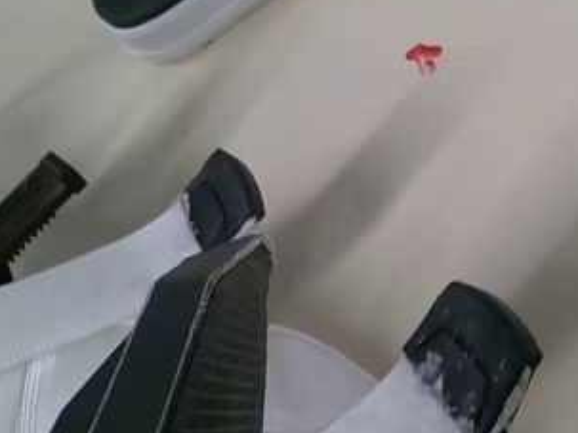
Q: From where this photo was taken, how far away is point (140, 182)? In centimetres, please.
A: It's 29.4 centimetres away.
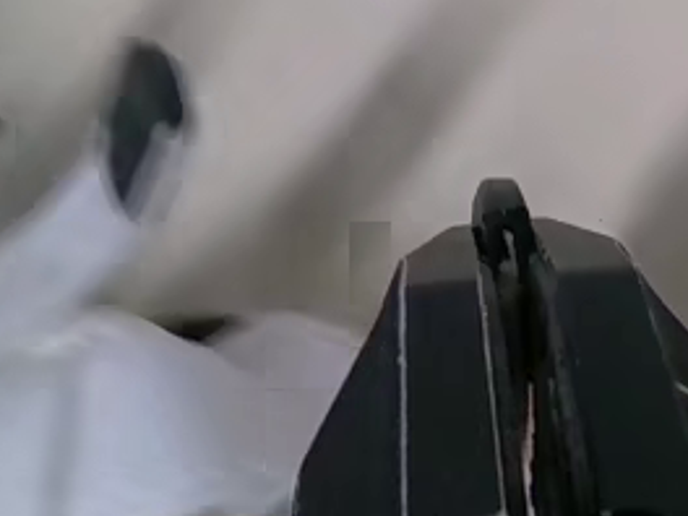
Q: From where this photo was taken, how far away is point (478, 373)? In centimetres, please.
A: It's 7.2 centimetres away.
